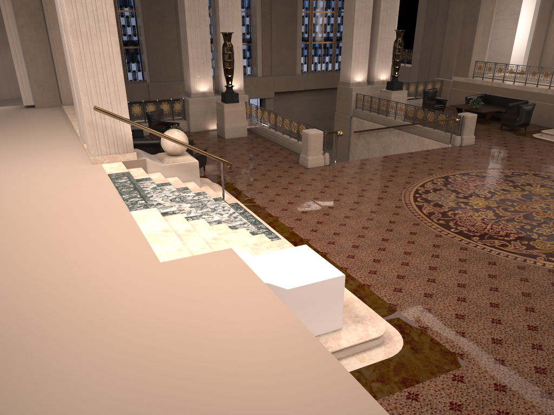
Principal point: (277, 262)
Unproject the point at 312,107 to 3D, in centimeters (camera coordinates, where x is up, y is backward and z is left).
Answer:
(789, -2433, -181)

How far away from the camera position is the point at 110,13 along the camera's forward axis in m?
7.19

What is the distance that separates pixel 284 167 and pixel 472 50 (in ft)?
36.5

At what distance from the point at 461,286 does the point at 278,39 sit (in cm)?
1888

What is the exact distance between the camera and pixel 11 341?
143 inches

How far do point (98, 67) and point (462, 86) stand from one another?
15008 mm

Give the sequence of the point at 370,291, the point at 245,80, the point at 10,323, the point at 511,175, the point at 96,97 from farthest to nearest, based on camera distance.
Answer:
the point at 245,80, the point at 511,175, the point at 96,97, the point at 370,291, the point at 10,323

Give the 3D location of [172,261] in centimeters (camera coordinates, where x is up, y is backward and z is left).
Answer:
(1, -481, 105)

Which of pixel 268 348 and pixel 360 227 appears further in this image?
pixel 360 227

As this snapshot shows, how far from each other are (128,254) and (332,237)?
12.1ft

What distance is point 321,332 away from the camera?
16.6 ft

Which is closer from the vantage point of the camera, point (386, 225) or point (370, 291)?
point (370, 291)

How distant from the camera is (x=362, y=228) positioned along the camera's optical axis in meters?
8.01

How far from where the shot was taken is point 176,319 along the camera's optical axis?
388 cm

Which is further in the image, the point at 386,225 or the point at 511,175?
the point at 511,175

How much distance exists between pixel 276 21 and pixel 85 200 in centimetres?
1819

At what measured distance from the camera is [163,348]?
3546mm

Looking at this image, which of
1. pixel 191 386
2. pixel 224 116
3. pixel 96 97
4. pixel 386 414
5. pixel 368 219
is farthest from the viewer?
pixel 224 116

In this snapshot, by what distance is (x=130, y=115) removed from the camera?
46.3 feet

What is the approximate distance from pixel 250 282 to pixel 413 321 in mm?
2211

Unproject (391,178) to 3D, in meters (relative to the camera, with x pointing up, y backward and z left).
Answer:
(1.84, -10.47, -2.51)

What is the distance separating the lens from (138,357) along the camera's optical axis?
344 cm

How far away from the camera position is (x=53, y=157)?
8369 millimetres
